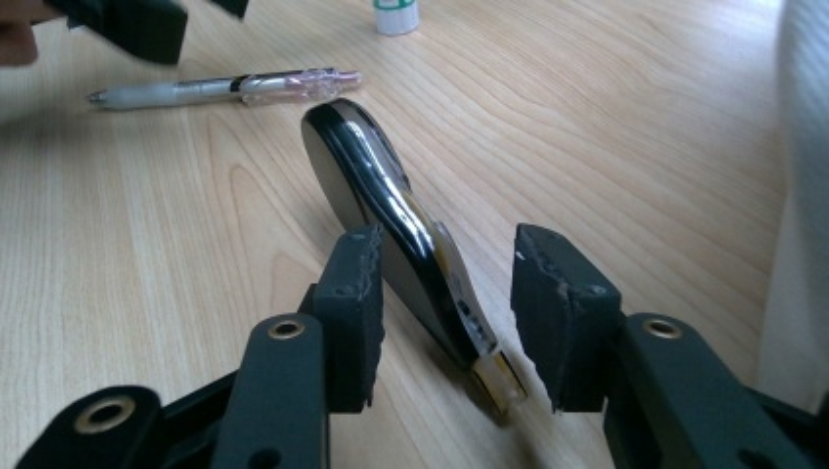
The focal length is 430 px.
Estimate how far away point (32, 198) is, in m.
0.187
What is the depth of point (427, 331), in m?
0.122
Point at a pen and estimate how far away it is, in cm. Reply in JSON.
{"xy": [315, 83], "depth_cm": 20.8}
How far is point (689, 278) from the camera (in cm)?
12.8
